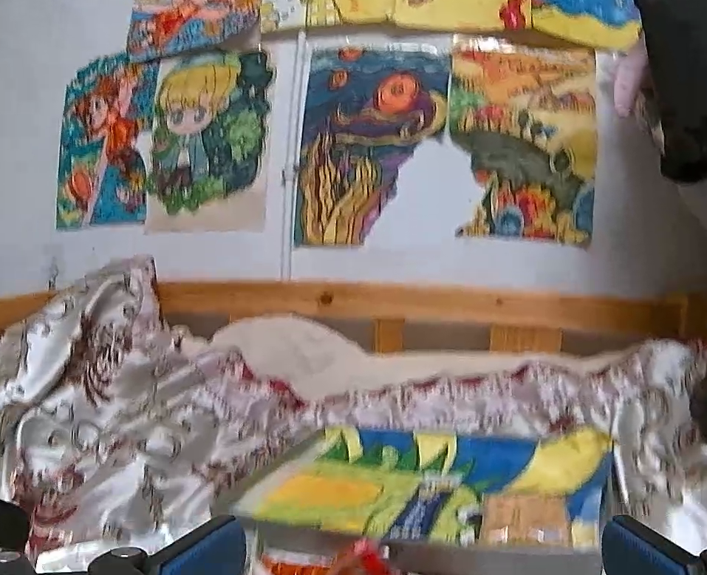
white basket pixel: can't see any white basket
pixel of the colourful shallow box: (x=433, y=506)
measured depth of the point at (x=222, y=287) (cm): 97.6
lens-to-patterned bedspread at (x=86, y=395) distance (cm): 67.5
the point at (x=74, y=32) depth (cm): 108.8
